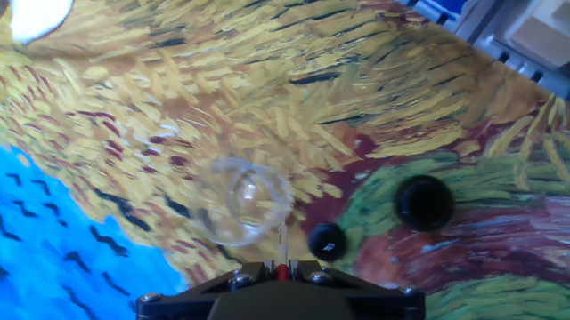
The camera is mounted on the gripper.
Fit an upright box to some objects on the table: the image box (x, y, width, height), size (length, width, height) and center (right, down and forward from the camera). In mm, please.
black round cap: [308, 223, 39, 39], [43, 40, 20], [50, 94, 464] mm

